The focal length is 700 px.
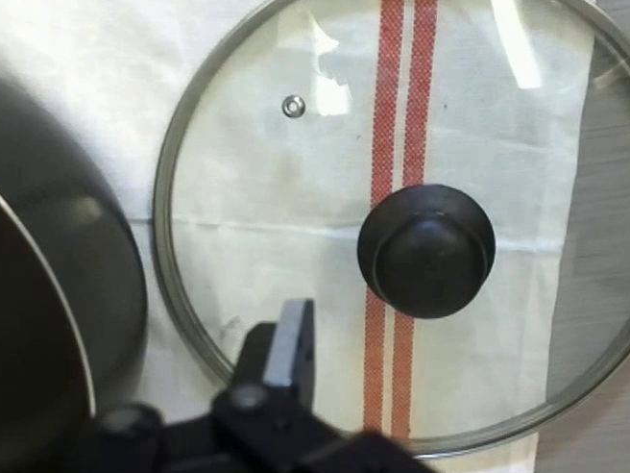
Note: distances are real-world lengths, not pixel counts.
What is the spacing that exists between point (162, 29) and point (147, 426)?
0.244 meters

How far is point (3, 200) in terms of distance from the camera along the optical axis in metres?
0.239

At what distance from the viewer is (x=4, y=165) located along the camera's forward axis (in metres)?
0.254

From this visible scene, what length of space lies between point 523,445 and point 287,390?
276mm

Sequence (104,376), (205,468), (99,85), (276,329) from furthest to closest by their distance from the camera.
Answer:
1. (99,85)
2. (104,376)
3. (276,329)
4. (205,468)

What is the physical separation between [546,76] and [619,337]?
0.132 m

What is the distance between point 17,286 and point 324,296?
150mm

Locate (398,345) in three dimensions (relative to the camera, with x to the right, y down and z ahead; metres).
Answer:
(0.042, 0.055, 0.351)

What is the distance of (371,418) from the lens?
1.196 ft

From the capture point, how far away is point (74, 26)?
320 millimetres

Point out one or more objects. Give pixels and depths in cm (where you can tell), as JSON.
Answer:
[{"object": "white towel", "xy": [170, 15], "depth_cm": 31.4}, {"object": "glass lid", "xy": [414, 169]}]

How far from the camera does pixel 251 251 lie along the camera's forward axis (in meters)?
0.344

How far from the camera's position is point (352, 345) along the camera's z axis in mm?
354

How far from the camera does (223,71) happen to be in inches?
12.55

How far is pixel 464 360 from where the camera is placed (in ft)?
1.146

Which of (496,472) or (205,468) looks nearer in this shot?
(205,468)

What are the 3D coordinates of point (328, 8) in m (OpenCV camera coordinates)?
(0.006, -0.098, 0.306)

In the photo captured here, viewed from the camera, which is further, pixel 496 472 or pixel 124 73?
pixel 496 472
